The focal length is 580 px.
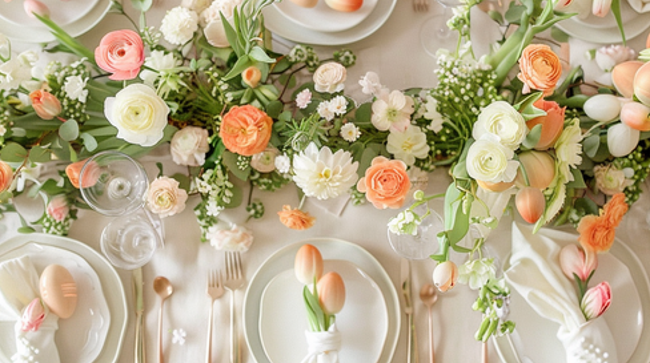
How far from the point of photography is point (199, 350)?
1.42 metres

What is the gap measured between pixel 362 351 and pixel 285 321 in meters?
0.20

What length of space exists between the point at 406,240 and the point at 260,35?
584mm

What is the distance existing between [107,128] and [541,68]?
92 centimetres

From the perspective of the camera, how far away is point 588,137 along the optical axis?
51.8 inches

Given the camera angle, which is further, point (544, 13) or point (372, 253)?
point (372, 253)

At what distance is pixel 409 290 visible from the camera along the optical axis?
1.43 meters

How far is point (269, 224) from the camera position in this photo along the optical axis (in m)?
1.44

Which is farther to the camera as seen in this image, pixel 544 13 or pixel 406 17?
pixel 406 17

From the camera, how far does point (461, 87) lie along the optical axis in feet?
4.24

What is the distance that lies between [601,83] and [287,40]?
80 centimetres

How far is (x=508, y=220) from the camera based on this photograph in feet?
4.73

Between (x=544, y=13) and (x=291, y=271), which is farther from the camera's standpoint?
(x=291, y=271)

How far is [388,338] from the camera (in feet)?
4.59

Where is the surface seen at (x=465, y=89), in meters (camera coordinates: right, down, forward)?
(0.31, -0.20, 1.28)

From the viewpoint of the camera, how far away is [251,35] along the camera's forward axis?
121 centimetres

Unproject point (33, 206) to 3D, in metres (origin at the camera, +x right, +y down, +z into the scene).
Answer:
(-0.71, 0.06, 1.43)

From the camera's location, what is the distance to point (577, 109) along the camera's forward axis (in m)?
1.37

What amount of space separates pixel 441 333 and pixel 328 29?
0.80 m

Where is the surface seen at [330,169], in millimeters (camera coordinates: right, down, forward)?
(12, -24, 1145)

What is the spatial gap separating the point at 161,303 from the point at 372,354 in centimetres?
52
